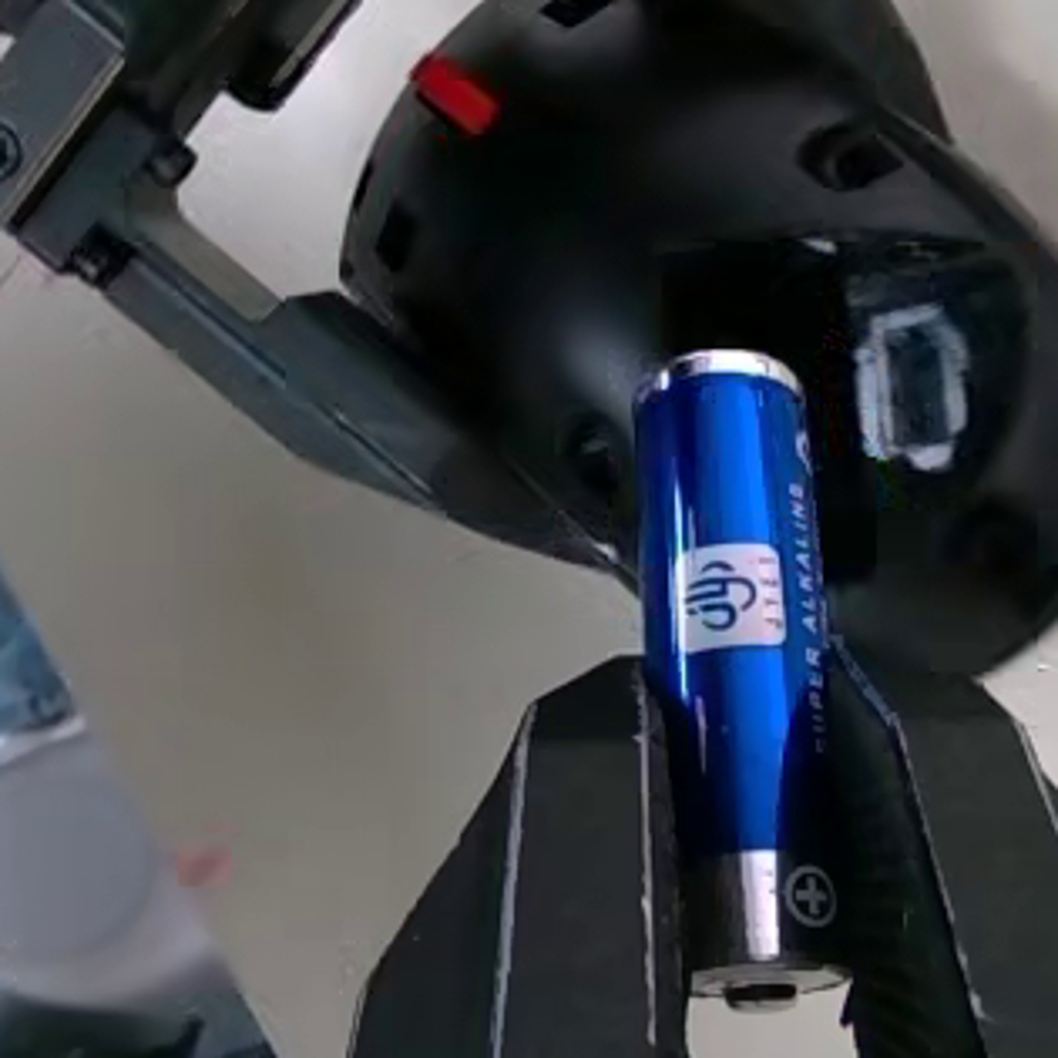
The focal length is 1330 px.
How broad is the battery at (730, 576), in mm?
about 12 millimeters
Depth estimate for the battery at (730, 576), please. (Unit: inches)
about 3.8 inches
